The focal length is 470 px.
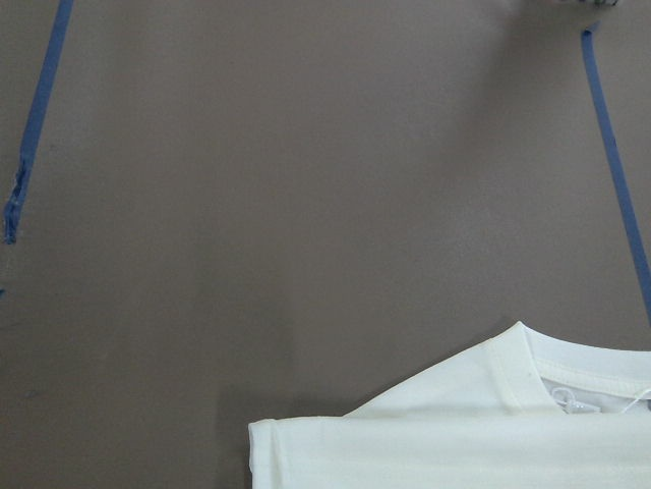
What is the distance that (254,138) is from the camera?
31.6 cm

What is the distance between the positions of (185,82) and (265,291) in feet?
0.524

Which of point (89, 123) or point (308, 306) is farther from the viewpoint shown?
point (89, 123)

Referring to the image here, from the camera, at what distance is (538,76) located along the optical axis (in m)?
0.363

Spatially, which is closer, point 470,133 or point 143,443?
point 143,443

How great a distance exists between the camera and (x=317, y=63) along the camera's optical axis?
1.130ft

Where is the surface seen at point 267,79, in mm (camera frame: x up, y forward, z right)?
(118, 334, -42)

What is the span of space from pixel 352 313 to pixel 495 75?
0.218 metres

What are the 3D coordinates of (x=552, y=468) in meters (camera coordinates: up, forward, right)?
(-0.120, 0.257, 0.124)

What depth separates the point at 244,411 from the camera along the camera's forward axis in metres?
0.254

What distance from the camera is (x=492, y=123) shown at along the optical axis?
1.122 feet

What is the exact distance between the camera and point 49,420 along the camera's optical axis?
24.2cm

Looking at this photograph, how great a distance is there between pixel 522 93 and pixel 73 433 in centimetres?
36.6

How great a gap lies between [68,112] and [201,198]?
10.7 cm

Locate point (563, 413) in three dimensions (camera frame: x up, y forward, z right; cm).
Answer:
(-9.4, 26.9, 13.5)

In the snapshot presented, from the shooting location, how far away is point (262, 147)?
1.031ft

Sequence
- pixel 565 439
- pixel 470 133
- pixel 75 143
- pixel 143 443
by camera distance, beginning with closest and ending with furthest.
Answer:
pixel 143 443
pixel 565 439
pixel 75 143
pixel 470 133

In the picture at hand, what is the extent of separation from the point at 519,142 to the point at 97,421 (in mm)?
320

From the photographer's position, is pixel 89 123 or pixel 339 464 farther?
pixel 89 123

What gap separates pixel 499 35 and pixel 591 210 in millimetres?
157

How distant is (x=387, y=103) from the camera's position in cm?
33.9

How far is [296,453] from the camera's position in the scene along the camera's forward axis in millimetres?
248

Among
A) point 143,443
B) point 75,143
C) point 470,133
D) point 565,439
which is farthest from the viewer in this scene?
point 470,133
